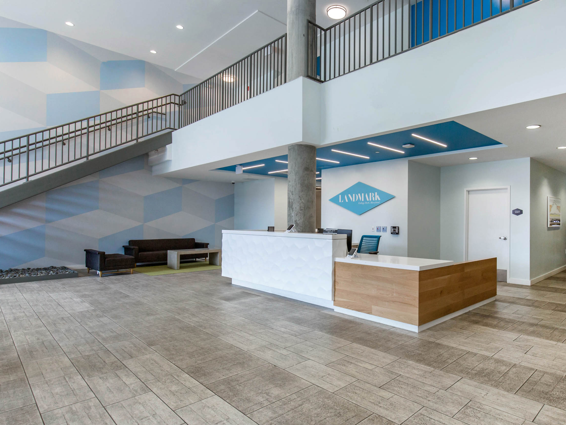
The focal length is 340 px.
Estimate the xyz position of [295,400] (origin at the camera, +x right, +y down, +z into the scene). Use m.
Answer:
(0.09, 1.42, 2.55)

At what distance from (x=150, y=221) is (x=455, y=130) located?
374 inches

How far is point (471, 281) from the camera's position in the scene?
17.3ft

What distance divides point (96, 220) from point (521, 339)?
10540 millimetres

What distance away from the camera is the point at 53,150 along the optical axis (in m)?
9.36

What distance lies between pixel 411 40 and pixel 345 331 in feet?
20.6

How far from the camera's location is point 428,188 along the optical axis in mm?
8762

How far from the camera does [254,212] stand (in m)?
12.9

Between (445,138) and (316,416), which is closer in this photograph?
(316,416)

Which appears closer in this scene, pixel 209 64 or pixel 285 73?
pixel 285 73

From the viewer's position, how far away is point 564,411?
8.13 feet

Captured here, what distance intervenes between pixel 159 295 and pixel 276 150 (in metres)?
3.59

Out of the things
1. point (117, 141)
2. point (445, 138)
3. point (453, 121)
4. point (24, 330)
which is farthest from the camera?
point (117, 141)

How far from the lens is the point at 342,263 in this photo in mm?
5040

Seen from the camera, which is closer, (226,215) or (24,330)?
(24,330)

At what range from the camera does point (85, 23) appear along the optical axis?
9.06 meters

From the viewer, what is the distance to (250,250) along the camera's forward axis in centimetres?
678

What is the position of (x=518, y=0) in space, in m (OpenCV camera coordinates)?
(3.84, -3.46, 5.56)

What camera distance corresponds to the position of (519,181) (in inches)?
305

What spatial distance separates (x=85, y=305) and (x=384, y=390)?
483cm

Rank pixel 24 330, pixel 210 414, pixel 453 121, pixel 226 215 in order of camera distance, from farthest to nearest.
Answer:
pixel 226 215 → pixel 453 121 → pixel 24 330 → pixel 210 414

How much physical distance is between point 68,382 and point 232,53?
33.9 ft

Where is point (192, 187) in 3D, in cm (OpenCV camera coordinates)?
(-338, -94, 1251)
